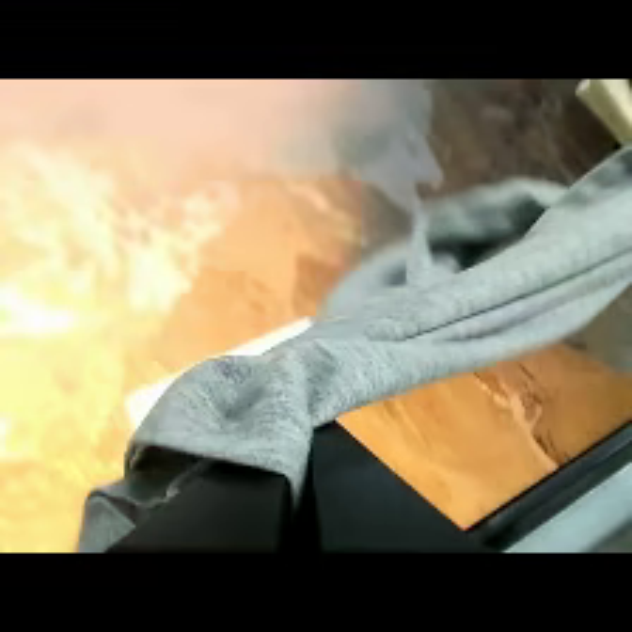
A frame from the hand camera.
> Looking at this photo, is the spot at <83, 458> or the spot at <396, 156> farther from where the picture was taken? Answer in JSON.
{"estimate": "spot at <396, 156>"}
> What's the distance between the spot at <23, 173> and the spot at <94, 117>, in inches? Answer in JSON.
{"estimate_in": 3.6}
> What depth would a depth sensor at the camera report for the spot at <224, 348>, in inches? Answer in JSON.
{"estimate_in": 23.3}
